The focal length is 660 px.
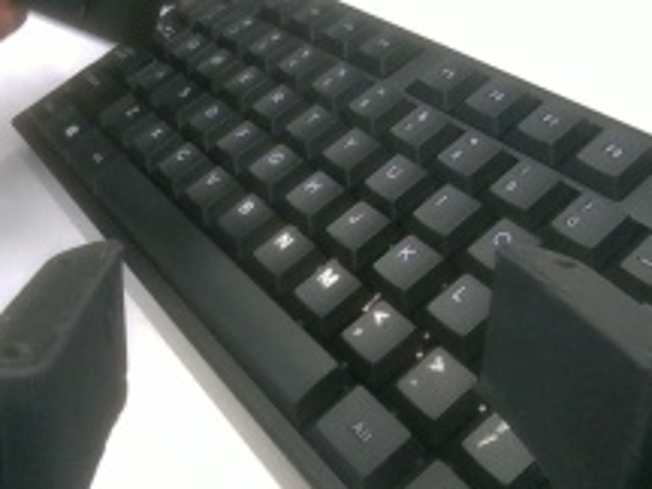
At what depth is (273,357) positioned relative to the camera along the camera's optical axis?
6.42 inches

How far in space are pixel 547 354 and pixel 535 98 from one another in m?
0.130

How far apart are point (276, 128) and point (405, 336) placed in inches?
3.61

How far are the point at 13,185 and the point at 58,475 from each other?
0.216 metres

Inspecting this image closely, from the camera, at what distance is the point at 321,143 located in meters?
0.207

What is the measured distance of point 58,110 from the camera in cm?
25.2

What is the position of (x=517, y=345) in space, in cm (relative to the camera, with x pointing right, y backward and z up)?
(2.6, -9.4, -1.4)

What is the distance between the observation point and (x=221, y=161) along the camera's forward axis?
215 millimetres

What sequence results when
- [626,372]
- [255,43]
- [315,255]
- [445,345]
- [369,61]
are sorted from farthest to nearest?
[255,43] → [369,61] → [315,255] → [445,345] → [626,372]

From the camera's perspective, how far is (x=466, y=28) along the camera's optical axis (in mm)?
262

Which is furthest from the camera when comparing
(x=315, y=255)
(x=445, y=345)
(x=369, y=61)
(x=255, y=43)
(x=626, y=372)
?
(x=255, y=43)

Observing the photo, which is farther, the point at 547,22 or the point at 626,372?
the point at 547,22

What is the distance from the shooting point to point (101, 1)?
0.565 ft

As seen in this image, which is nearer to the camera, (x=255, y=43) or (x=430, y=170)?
(x=430, y=170)

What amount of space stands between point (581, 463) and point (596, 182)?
11.2 centimetres

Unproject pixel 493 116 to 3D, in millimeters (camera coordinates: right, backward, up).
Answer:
(48, -196, 37)

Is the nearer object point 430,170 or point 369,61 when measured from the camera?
point 430,170

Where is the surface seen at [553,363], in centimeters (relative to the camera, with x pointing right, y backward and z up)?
(2.8, -8.6, -1.5)

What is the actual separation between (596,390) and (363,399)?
78 mm

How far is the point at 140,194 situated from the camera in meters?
0.211

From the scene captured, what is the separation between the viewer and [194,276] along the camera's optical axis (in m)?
0.185

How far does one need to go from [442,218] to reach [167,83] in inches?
4.93

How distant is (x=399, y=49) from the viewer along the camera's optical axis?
0.225m
